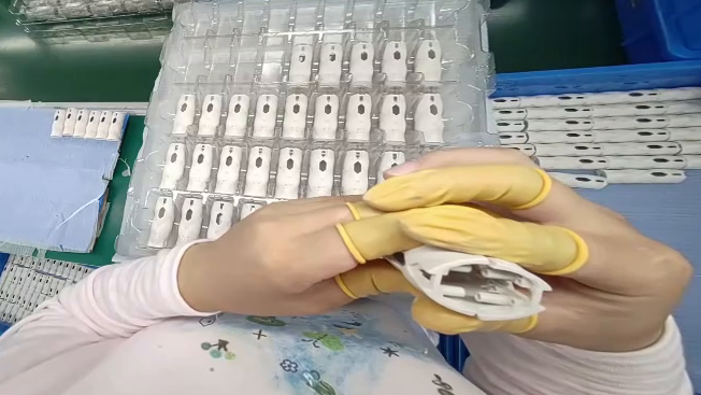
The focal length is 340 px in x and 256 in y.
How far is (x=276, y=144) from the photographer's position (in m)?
0.40

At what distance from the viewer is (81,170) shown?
51.1 cm

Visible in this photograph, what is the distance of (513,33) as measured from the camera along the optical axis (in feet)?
2.82

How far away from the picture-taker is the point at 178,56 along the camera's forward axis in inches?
15.74

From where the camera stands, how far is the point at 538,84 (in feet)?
2.30

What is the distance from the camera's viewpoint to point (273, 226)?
159 millimetres

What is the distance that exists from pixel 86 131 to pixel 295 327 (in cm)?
58.7

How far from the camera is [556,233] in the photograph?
0.488ft

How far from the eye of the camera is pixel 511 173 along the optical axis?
6.20 inches

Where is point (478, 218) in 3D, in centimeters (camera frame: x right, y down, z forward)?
(3.5, 0.8, 13.7)

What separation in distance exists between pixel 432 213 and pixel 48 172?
2.254ft

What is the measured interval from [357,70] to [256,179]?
0.21 metres

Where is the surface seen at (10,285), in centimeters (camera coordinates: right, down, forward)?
(-112.6, 45.2, 86.4)

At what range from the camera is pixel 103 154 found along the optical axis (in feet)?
1.72

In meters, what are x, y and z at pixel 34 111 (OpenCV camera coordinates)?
(-0.624, -0.241, 0.506)

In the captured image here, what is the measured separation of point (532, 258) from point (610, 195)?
638 millimetres
